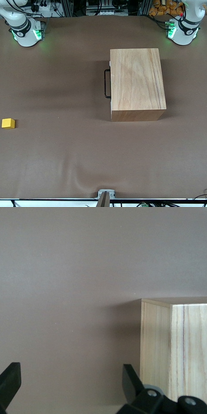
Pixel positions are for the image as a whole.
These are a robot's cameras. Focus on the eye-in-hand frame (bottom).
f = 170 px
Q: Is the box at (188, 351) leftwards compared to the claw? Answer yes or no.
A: no
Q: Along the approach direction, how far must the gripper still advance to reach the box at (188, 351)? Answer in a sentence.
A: Only counting the approach direction, the box at (188, 351) is forward of the fingertip plane by 255 mm.
